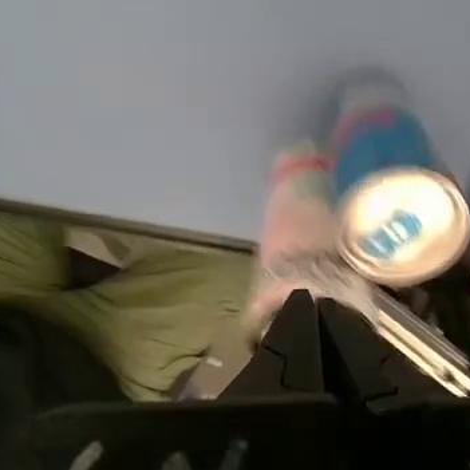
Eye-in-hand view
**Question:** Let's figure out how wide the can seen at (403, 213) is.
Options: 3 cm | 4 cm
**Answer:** 4 cm

